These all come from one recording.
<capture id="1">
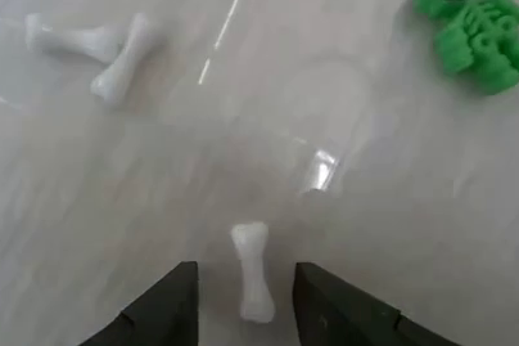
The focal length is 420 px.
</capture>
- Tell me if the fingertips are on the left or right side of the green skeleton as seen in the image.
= left
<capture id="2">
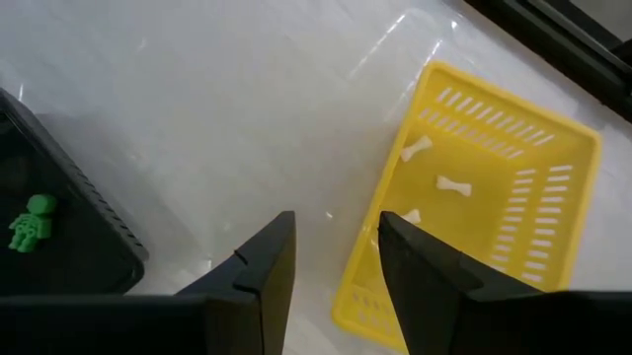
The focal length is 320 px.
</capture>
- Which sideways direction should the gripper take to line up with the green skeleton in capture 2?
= left
